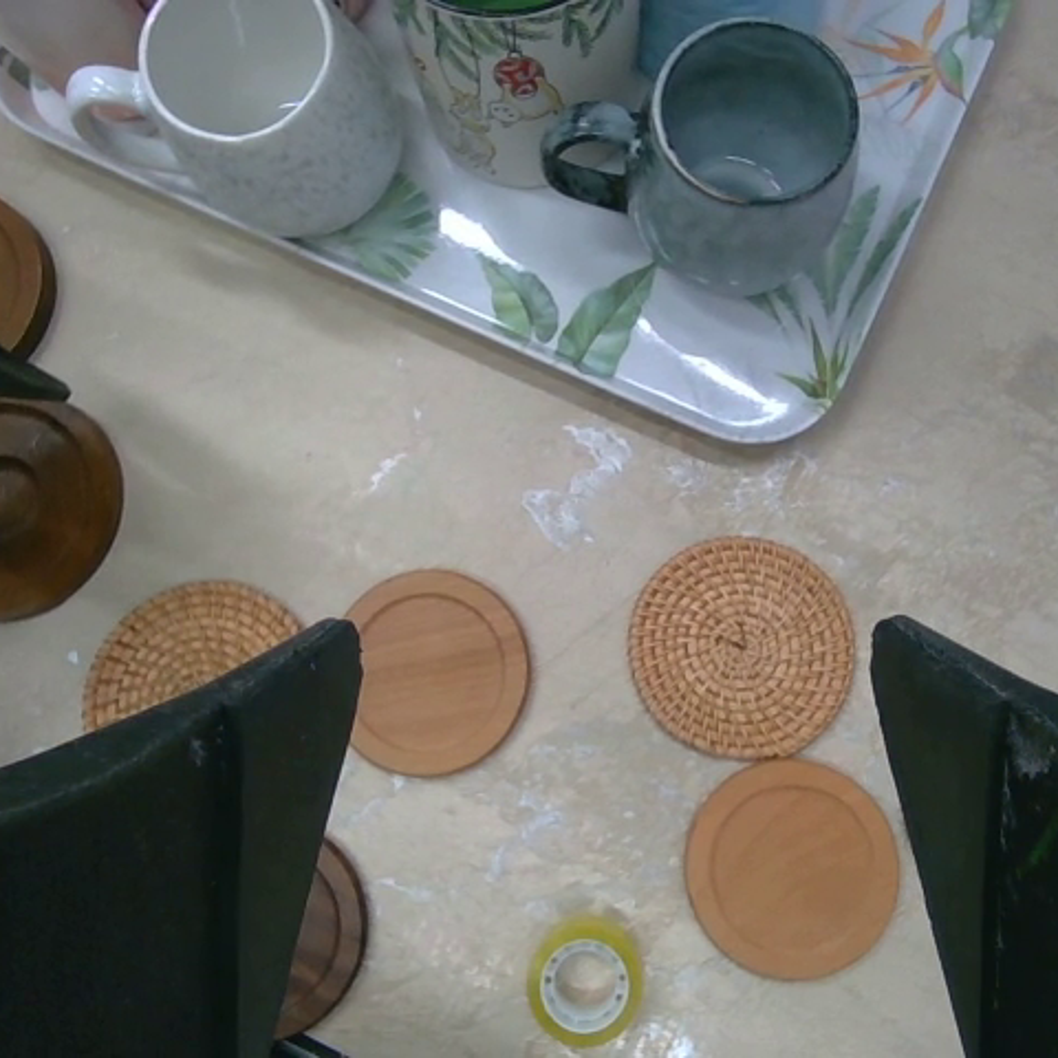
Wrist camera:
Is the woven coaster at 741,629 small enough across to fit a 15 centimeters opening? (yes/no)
Yes
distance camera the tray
It's roughly 41 centimeters from the lens.
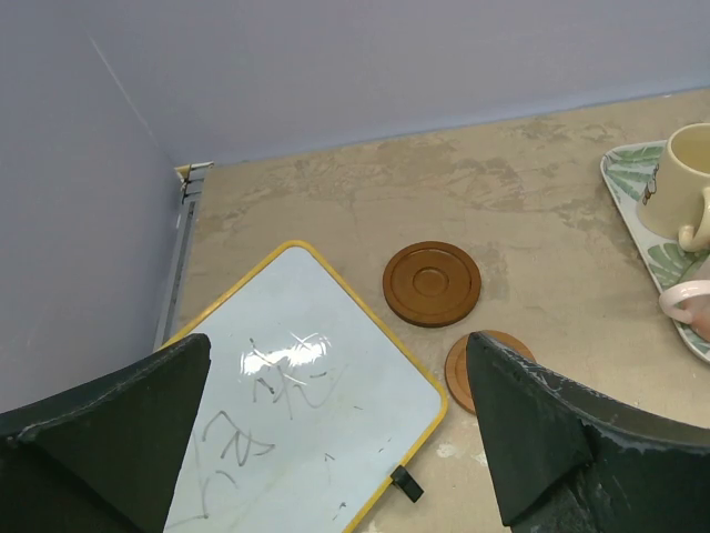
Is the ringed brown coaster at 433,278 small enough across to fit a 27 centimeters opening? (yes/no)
Yes
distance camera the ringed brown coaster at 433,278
It's roughly 49 centimeters from the lens.
